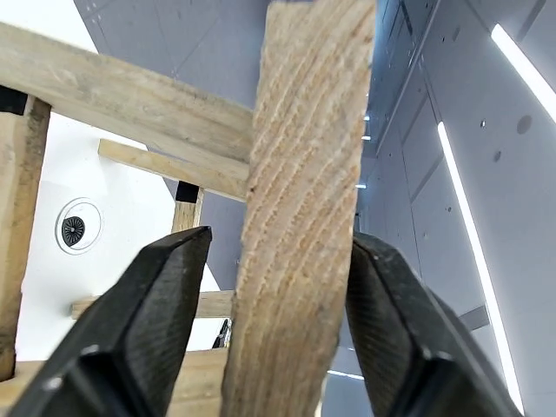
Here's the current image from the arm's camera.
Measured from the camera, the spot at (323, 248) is 66 mm away.
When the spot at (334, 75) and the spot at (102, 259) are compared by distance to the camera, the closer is the spot at (334, 75).
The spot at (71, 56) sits 89 mm from the camera.
